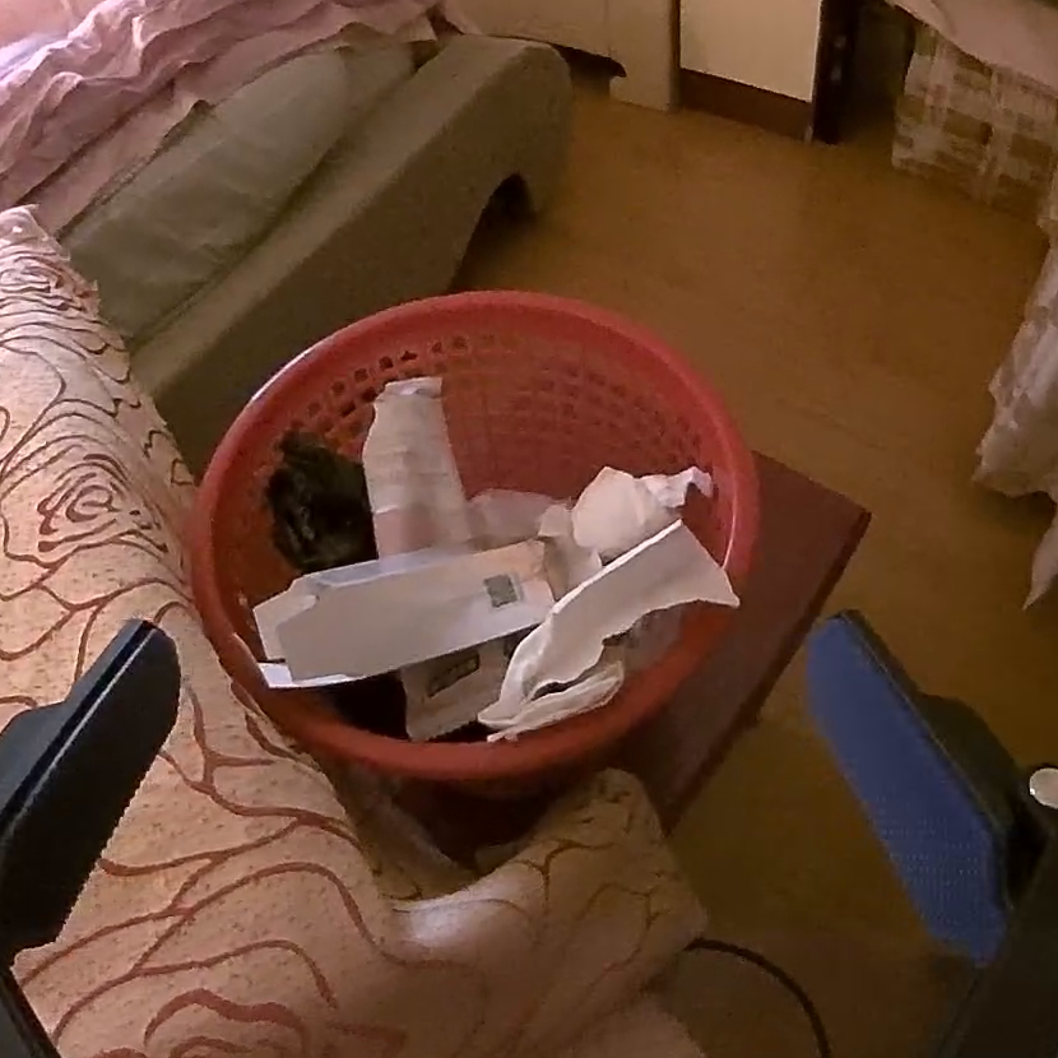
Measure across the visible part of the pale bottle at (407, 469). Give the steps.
Actual span ≈ 3.7 cm
Opposite edges: (365, 476), (456, 461)
Span in pixels = √((456 - 365)² + (476 - 461)²) = 92 px
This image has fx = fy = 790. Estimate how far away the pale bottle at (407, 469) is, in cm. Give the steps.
Distance from the camera = focal length × actual span / span in pixels = 790 × 3.7 / 92 = 31.8 cm
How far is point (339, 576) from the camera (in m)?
0.253
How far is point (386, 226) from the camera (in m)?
0.972
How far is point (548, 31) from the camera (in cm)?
151.3
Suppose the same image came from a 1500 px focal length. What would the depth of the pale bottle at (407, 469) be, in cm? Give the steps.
Distance from the camera = focal length × actual span / span in pixels = 1500 × 3.7 / 92 = 60.3 cm
